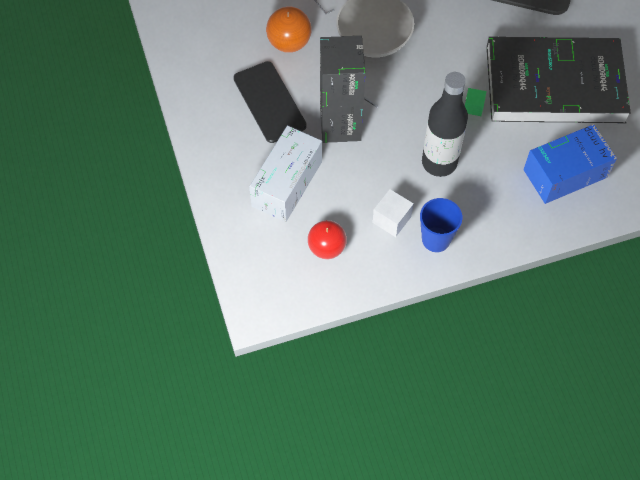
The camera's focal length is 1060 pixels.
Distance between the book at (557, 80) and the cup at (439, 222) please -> 0.34 metres
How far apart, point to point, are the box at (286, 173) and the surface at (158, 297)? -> 0.89 metres
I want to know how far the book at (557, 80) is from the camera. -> 1.80 metres
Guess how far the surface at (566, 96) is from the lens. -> 1.79 metres
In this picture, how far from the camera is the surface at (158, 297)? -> 2.47 metres
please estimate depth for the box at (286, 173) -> 1.68 metres
